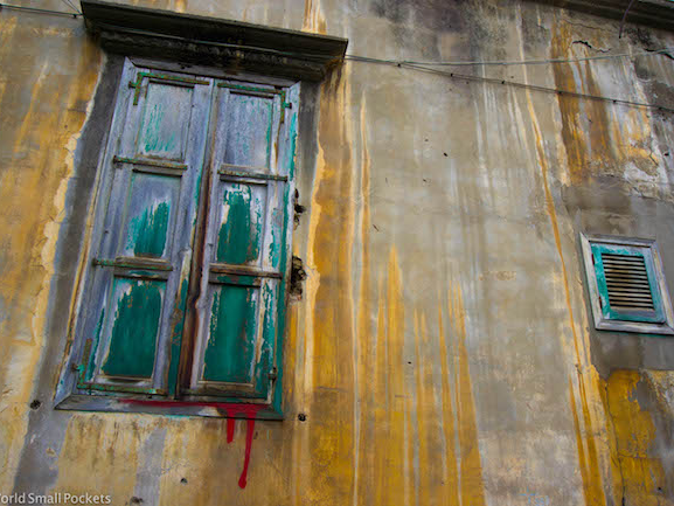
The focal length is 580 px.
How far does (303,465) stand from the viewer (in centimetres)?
314

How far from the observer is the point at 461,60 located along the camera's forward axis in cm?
443

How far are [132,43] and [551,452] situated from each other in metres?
3.72

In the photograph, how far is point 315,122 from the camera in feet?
13.1

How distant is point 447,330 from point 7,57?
3.37 metres

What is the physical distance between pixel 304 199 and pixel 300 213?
11 cm

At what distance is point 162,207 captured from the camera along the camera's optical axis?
3528 millimetres

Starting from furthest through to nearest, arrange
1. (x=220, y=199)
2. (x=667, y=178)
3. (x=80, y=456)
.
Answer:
(x=667, y=178) → (x=220, y=199) → (x=80, y=456)

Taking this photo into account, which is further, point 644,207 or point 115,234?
point 644,207

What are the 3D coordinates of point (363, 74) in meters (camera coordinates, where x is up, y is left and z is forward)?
(1.30, -0.20, 4.22)

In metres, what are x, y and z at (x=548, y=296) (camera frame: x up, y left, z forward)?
(-0.28, -1.39, 3.81)

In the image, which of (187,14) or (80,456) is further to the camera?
(187,14)

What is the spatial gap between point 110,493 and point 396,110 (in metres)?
3.00

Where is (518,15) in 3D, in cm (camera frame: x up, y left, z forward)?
(193, -148, 472)

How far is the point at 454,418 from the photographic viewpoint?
11.2ft

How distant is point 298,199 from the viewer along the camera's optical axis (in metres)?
3.73

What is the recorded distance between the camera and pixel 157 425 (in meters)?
3.07

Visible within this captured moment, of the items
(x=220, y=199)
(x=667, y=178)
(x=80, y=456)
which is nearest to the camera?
(x=80, y=456)

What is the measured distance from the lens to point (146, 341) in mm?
3214

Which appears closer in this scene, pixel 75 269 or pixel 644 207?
pixel 75 269

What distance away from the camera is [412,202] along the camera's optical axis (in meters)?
3.89

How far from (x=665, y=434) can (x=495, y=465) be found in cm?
114

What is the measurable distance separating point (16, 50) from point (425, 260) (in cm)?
304
